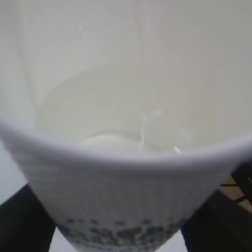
What's the distance to point <0, 169> from the camera position? No need to be exact. Write numbers in words. three hundred eighty-five millimetres
What's the distance to point <232, 177> from the camera position? No need to be exact. Write numbers in words. three hundred ninety-three millimetres
What's the distance to point <19, 222> from the camera position? No need to be exact. Write numbers in words. seventy-three millimetres
What's the distance to point <251, 199> from the camera position? No need to be exact. Write numbers in words. three hundred sixty-seven millimetres
What's the distance to point <10, 233> from the camera position? No need to be exact. Write numbers in words. sixty-eight millimetres
What's the distance to point <3, 227> from the camera position? No need to be exact. Write numbers in words. seventy millimetres
Determine the distance from point <232, 177> to point <10, 233>. No need to be exact. Write numbers in words. three hundred seventy-eight millimetres
